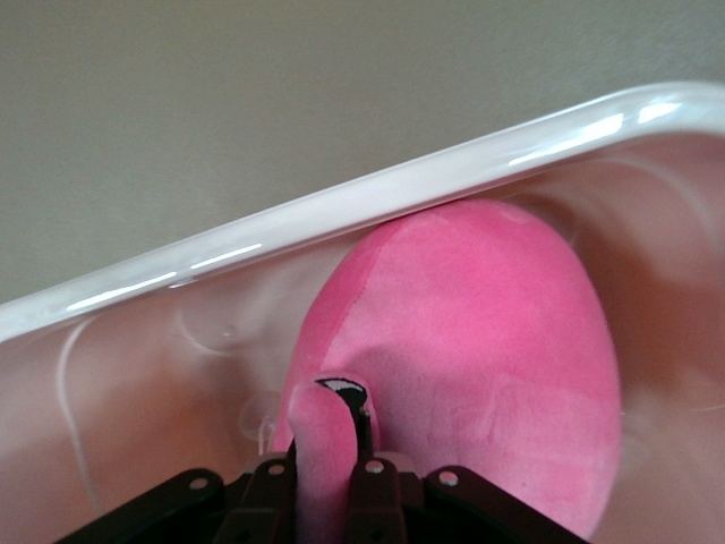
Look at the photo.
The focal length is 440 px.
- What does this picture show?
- A black gripper is holding part of a pink plush object that lies in a shiny, pale plastic bin on a grey surface.
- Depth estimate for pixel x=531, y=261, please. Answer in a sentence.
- I'd say 6.7 in.
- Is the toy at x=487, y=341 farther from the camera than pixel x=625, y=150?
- Yes
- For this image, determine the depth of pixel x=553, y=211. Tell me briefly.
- Roughly 10.0 in from the viewpoint.
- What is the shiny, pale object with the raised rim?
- A plastic bin or tub
